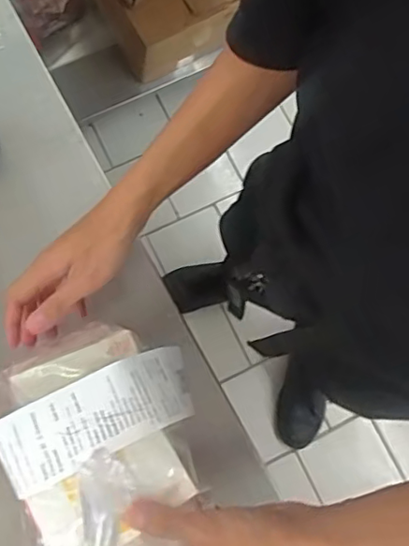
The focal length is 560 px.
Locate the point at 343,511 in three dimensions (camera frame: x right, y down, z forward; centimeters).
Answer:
(9.2, 16.1, 45.2)

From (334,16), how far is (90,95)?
0.999 meters

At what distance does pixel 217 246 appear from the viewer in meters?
1.410

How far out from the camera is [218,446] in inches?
28.45

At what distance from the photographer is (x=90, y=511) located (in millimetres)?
342

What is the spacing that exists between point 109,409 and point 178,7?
3.231ft

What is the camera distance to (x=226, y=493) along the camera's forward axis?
699mm

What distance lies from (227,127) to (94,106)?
2.920ft

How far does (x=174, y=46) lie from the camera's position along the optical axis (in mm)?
1156

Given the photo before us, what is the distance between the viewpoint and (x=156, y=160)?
17.79 inches

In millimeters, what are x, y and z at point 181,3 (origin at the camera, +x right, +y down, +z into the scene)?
(-49, -593, 1138)

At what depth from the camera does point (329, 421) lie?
1.404m

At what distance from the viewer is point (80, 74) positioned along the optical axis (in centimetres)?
125.6

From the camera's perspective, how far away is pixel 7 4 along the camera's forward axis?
2.029 ft

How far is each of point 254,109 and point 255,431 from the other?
40.85 inches

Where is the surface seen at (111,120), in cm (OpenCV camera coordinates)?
(-24.0, -40.0, 137.3)
